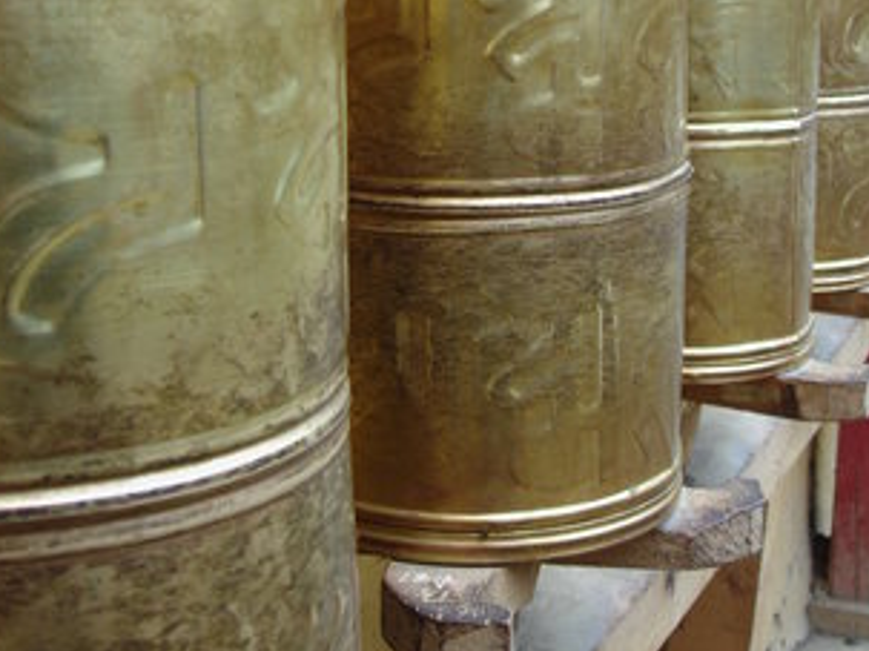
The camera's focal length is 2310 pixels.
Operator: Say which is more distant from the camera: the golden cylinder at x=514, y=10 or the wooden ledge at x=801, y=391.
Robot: the wooden ledge
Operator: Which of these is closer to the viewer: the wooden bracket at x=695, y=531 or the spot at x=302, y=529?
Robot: the spot at x=302, y=529
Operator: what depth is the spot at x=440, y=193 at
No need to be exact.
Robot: approx. 1.5 m
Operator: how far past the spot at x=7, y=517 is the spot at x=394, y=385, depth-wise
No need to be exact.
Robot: approx. 0.3 m
